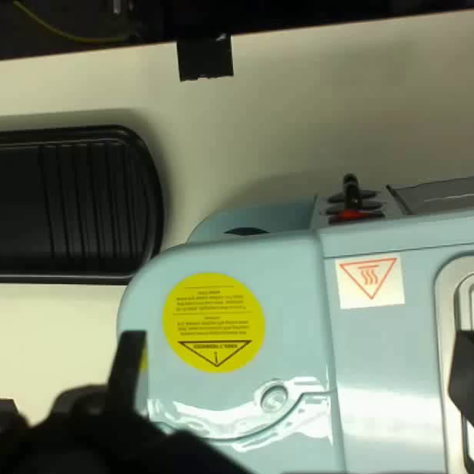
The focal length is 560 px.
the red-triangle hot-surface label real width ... 3.6 centimeters
